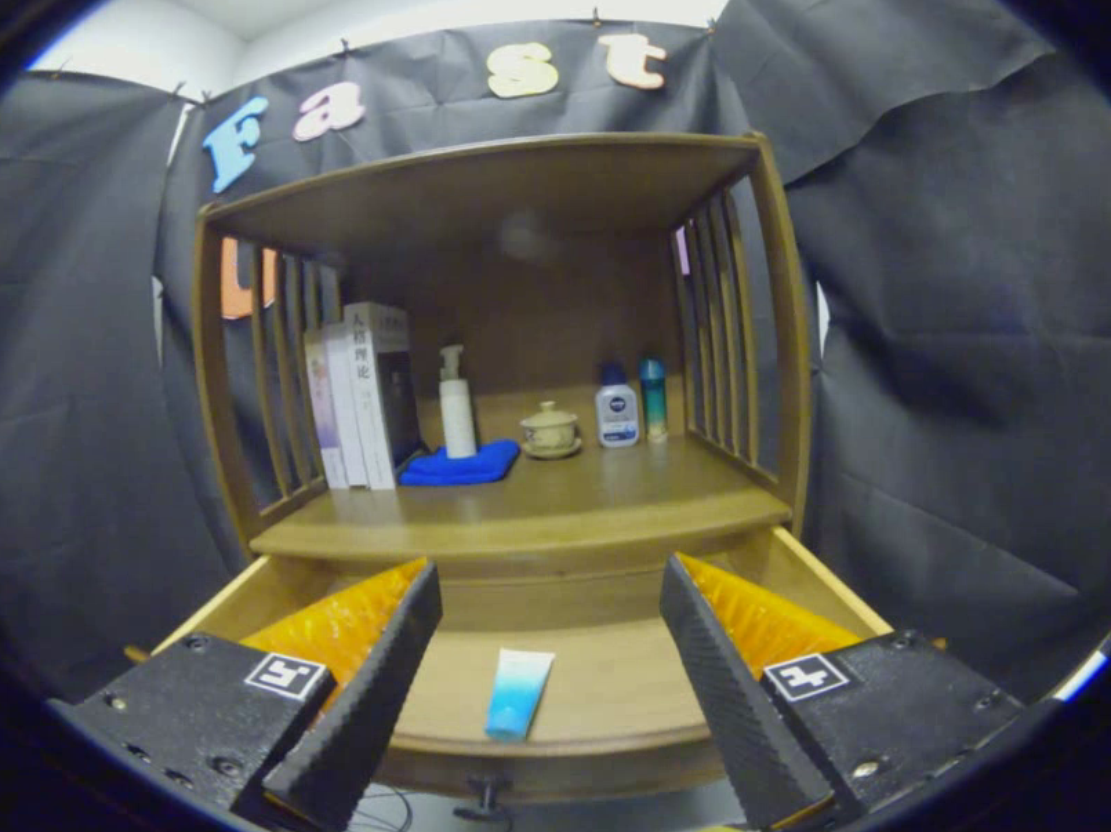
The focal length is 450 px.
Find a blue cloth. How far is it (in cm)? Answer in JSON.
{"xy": [434, 471], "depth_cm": 55.3}
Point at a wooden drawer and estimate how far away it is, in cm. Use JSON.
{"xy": [631, 712], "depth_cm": 24.0}
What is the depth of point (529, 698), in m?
0.262
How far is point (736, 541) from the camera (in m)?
0.395
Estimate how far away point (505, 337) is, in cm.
68.8
